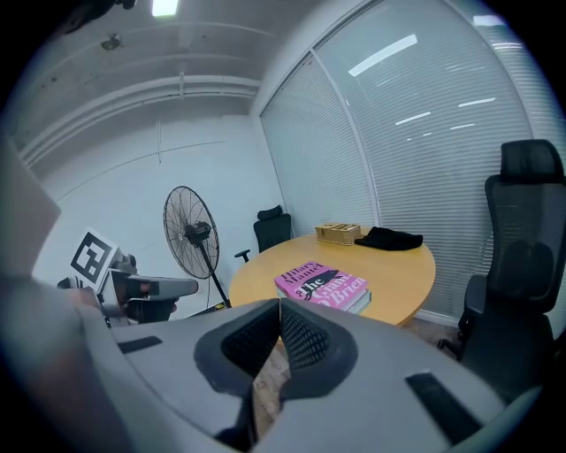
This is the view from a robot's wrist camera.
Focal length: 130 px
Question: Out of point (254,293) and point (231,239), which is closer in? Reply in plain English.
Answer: Going with point (254,293).

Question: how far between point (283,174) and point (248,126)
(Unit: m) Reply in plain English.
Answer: It's about 0.98 m.

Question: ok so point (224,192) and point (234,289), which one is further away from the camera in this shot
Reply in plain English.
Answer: Point (224,192) is further away.

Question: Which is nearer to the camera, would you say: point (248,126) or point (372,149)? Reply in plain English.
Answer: Point (372,149), by the look of it.

